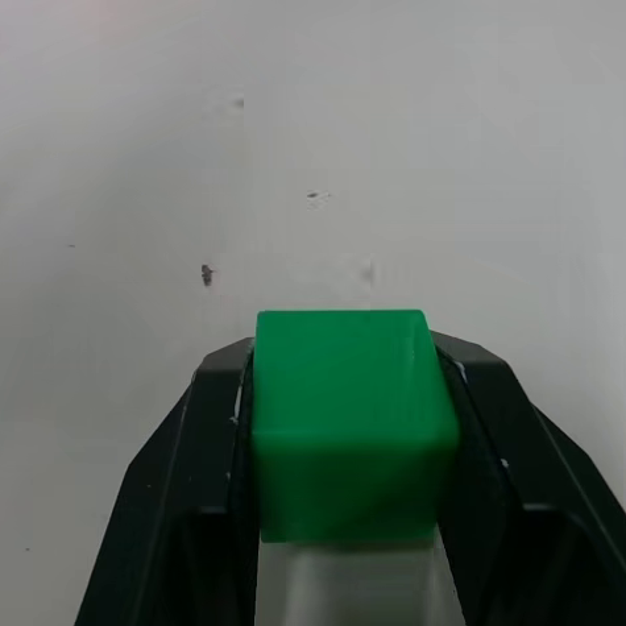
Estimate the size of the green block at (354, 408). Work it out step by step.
Real size ≈ 3.6 cm
Opposite edges: (354, 312), (356, 541)
Apparent size = √((356 - 354)² + (541 - 312)²) = 229 px
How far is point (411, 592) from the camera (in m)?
0.080
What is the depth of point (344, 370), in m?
0.076
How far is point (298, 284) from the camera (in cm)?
13.0
